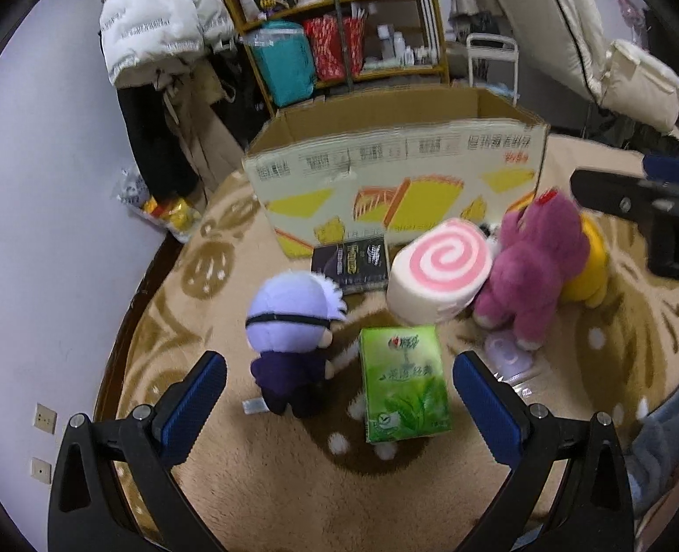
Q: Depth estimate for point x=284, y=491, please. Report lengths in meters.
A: Somewhere near 0.144 meters.
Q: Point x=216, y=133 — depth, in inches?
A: That's 32.1 inches.
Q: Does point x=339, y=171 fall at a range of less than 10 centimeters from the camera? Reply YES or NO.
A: NO
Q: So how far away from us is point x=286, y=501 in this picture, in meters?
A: 0.139 meters.
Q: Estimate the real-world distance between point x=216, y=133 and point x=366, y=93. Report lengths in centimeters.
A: Looks like 80.3 centimeters.
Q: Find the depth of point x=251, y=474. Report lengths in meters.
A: Somewhere near 0.155 meters.
